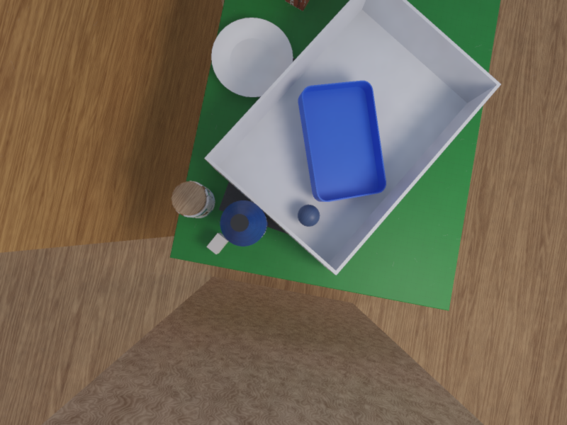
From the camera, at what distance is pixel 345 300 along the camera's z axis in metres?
1.782

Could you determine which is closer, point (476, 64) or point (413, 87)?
point (476, 64)

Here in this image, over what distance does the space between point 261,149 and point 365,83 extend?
0.309 m

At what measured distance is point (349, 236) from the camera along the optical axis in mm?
864

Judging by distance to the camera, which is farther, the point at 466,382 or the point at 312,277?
the point at 466,382

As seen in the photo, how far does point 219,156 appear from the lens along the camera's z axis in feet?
2.618

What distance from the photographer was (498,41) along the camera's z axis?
1.882 m

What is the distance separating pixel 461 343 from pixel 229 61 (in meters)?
1.840

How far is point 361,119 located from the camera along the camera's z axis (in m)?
0.846

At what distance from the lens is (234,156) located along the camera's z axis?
2.825 feet

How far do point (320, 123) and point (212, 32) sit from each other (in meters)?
1.126

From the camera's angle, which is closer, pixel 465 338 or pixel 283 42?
pixel 283 42

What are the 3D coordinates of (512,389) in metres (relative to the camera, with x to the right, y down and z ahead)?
(1.262, 0.973, 1.796)

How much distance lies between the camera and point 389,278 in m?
0.866

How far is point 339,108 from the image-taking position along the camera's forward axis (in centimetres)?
83.4

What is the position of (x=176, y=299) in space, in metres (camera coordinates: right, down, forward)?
(-0.574, 0.464, 1.746)

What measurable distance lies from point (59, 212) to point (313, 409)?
676mm
